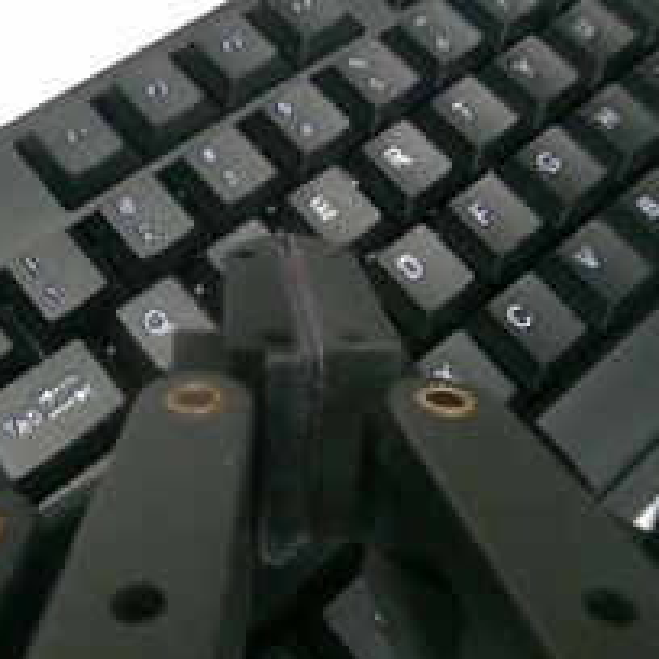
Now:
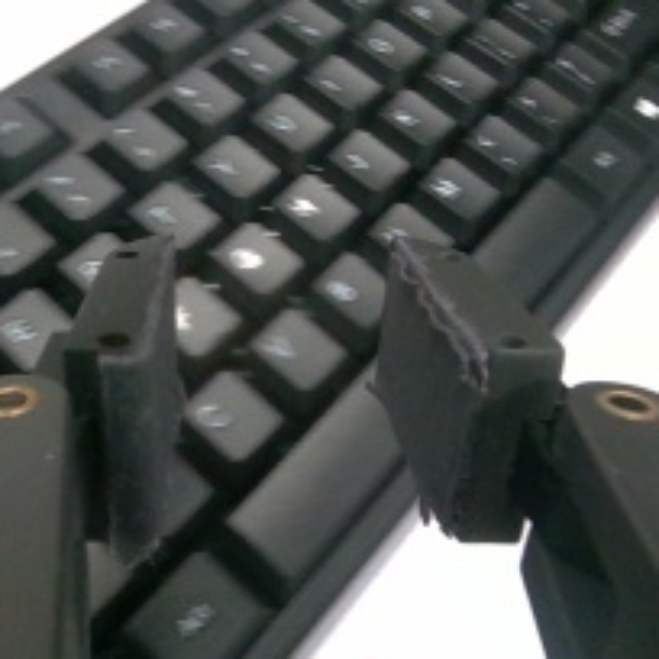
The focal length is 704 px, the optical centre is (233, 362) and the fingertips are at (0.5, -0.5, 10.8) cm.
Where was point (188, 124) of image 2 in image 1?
[484, 19]
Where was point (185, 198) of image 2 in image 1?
[485, 95]
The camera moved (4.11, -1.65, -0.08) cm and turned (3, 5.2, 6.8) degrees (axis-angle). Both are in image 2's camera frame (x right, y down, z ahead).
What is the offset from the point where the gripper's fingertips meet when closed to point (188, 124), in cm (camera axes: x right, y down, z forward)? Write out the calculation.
In image 1: (484, 19)
Lens distortion: small
Corrected for the turn = (484, 19) rotated by (-3, -5.2, -6.8) degrees = (371, 49)
Parallax in x = 371 - 188 = 183 px
Pixels from centre = 371 - 233 = 138 px
Depth = (focal length * move right - pixels from centre * move ahead) / parallax = (704 * 4.11 - 138 * (-0.08)) / 183 = (2893.44 - (-11.04)) / 183 = 2904.48 / 183 = 15.9 cm
Right of the camera = (x - centre x) * depth / focal length = (188 - 233) * 15.9 / 704 = -1.0 cm
Down from the camera = (y - centre y) * depth / focal length = (124 - 362) * 15.9 / 704 = -5.4 cm
From the fingertips = (right, down, depth) - fingertips = (-1.0, -5.4, 15.9) - (0.5, -0.5, 10.8) = (-1.5, -4.9, 5.1) cm
Between the fingers? no
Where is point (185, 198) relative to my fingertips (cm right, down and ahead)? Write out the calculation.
In image 1: (485, 95)
Lens distortion: small
Corrected for the turn = (485, 95) rotated by (-3, -5.2, -6.8) degrees = (382, 120)
Parallax in x = 382 - 185 = 197 px
Pixels from centre = 382 - 233 = 149 px
Depth = (focal length * move right - pixels from centre * move ahead) / parallax = (704 * 4.11 - 149 * (-0.08)) / 197 = (2893.44 - (-11.92)) / 197 = 2905.36 / 197 = 14.7 cm
Right of the camera = (x - centre x) * depth / focal length = (185 - 233) * 14.7 / 704 = -1.0 cm
Down from the camera = (y - centre y) * depth / focal length = (198 - 362) * 14.7 / 704 = -3.4 cm
From the fingertips = (right, down, depth) - fingertips = (-1.0, -3.4, 14.7) - (0.5, -0.5, 10.8) = (-1.5, -2.9, 3.9) cm
Between the fingers? no
